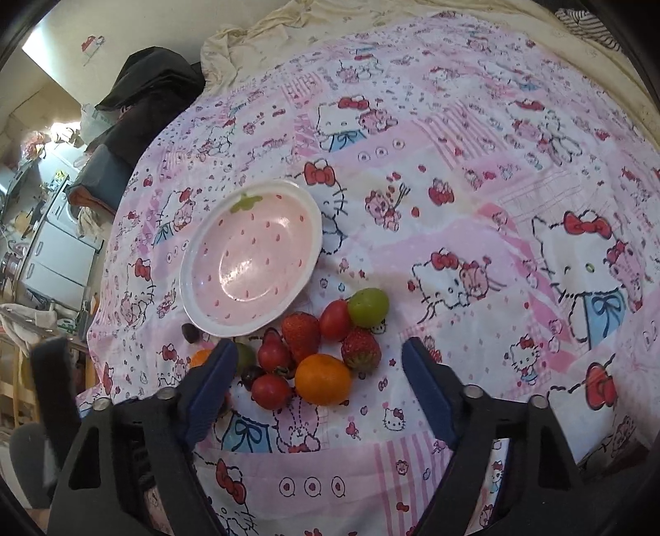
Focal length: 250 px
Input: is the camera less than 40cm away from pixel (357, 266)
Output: yes
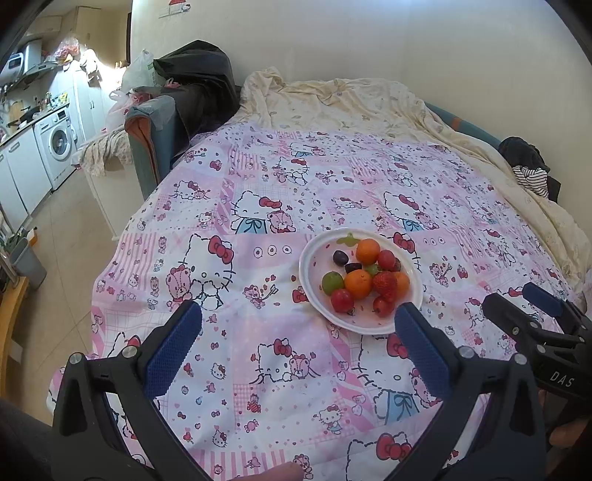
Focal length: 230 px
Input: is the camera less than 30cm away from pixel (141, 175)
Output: no
